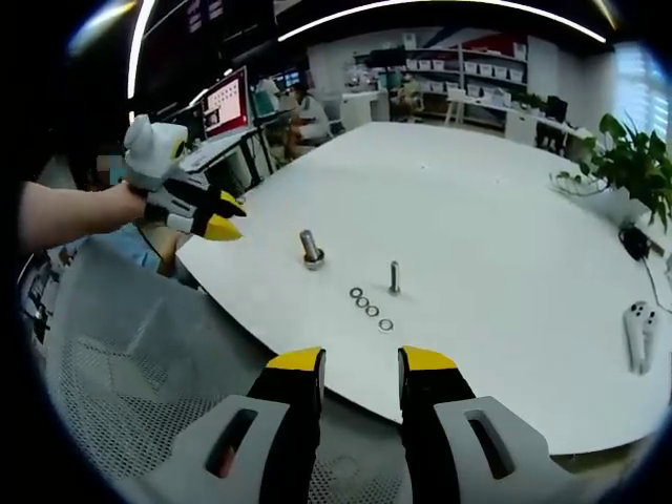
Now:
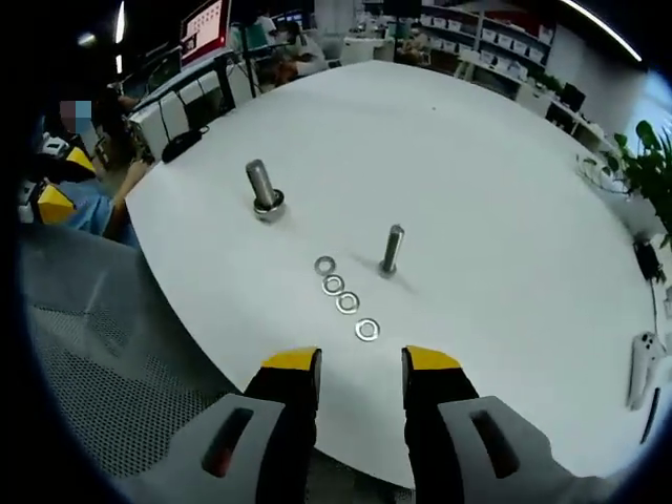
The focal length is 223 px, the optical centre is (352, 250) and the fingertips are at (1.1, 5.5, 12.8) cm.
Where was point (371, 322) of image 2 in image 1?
[388, 321]
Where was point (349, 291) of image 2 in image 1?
[372, 305]
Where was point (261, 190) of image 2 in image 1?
[310, 250]
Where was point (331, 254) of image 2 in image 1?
[359, 285]
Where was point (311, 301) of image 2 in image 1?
[349, 314]
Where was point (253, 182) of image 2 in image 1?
[305, 244]
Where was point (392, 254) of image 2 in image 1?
[395, 280]
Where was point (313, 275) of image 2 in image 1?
[348, 300]
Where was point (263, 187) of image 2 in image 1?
[311, 248]
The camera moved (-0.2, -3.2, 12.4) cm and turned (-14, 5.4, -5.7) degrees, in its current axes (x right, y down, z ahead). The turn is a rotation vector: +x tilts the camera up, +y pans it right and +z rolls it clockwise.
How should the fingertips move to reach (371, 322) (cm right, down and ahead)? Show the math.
Match in image 1: (388, 321)
Lens distortion: small
Without the rotation = (388, 321) rotated by (14, -5.4, 5.7) degrees = (361, 266)
Disparity in y = 266 - 322 = -56 px
Pixels from centre = 266 - 250 = 16 px
Depth = (focal length * move down - pixels from centre * move ahead) / disparity = (223 * (-3.2) - 16 * 12.4) / (-56) = (-713.6 - 198.4) / (-56) = -912 / (-56) = 16.3 cm
Right of the camera ~ 1.5 cm
Down from the camera ~ 5.5 cm
From the fingertips = (right, down, depth) - fingertips = (1.5, 5.5, 16.3) - (1.1, 5.5, 12.8) = (0.4, 0.0, 3.5) cm
Between the fingers? no
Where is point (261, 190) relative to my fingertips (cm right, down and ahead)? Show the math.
Match in image 1: (310, 250)
Lens distortion: too large to triangulate
Depth by eye ~ 20.1 cm
Right of the camera ~ -8.9 cm
Down from the camera ~ -5.9 cm
From the fingertips = (right, down, depth) - fingertips = (-8.9, -5.9, 20.1) - (1.1, 5.5, 12.8) = (-10.0, -11.4, 7.3) cm
Between the fingers? no
